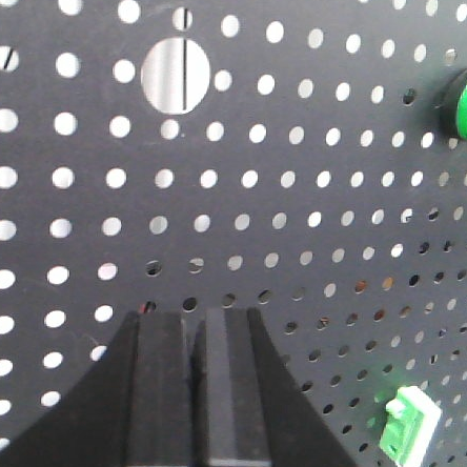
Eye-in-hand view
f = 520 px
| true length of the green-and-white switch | 39 millimeters |
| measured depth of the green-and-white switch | 246 millimeters |
